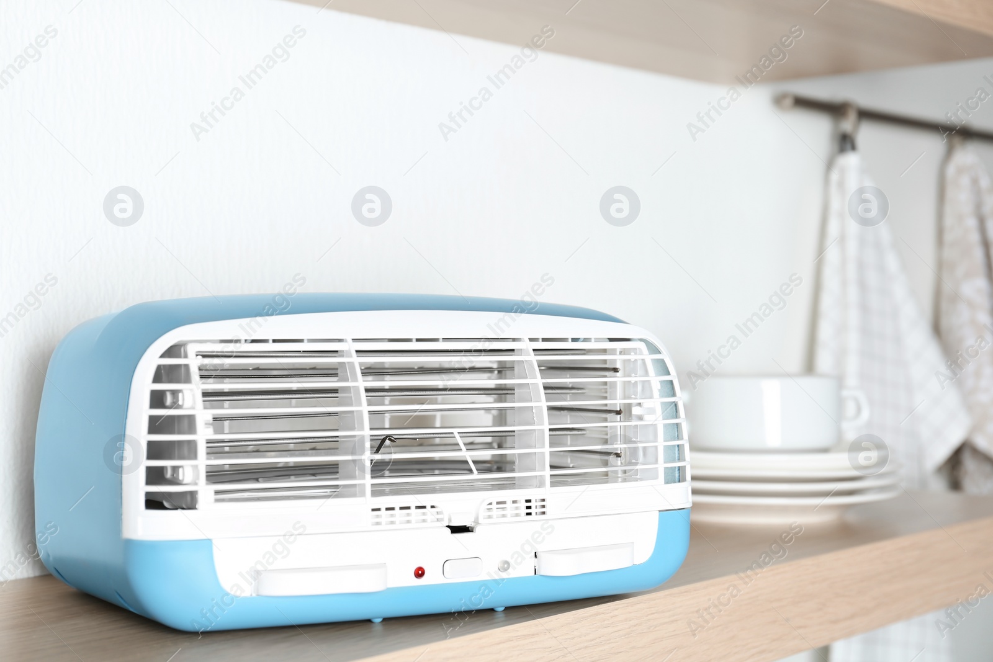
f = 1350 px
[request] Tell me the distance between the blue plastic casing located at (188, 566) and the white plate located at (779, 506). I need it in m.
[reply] approximately 0.504 metres
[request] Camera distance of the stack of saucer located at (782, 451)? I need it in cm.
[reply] approximately 104.7 centimetres
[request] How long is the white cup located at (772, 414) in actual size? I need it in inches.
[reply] approximately 5.5 inches
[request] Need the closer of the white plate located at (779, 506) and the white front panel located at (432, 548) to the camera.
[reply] the white front panel
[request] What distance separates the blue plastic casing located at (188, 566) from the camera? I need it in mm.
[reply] approximately 682 millimetres
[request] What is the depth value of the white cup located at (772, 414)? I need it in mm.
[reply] approximately 1041 millimetres
